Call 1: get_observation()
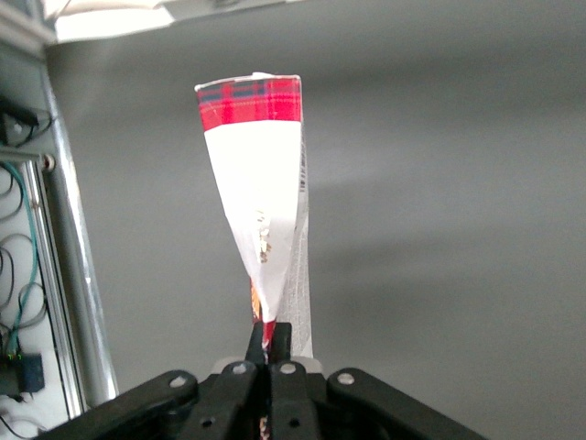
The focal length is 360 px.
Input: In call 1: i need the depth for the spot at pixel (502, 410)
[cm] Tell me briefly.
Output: It's about 50.4 centimetres away.
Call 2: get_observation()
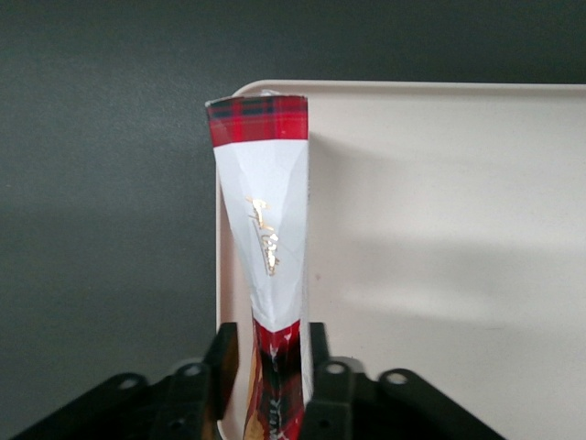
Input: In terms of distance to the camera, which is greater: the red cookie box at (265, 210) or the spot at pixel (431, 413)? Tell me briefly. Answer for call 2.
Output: the red cookie box at (265, 210)
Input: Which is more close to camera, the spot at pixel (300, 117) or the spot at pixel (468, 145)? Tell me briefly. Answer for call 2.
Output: That's the spot at pixel (300, 117).
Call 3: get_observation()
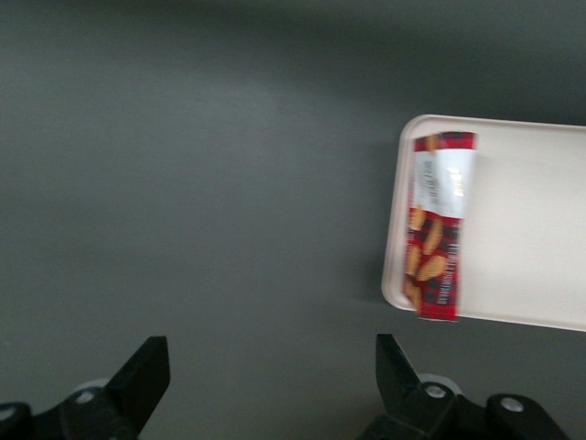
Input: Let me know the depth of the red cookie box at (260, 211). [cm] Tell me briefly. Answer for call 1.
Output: Roughly 13.0 centimetres.
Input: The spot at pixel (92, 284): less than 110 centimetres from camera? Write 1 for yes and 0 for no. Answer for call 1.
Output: 1
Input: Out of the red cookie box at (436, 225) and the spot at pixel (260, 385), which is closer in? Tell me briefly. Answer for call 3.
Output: the red cookie box at (436, 225)
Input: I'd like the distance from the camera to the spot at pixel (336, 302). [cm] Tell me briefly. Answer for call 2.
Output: Around 24.2 centimetres.
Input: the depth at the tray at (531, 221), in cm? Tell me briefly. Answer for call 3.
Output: It's about 46.3 centimetres away.
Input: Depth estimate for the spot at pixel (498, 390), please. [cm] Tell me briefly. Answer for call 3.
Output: Depth: 49.7 centimetres.
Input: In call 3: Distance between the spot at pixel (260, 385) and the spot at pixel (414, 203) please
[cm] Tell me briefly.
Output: The distance is about 34.5 centimetres.
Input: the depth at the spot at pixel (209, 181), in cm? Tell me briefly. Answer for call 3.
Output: Depth: 50.0 centimetres.
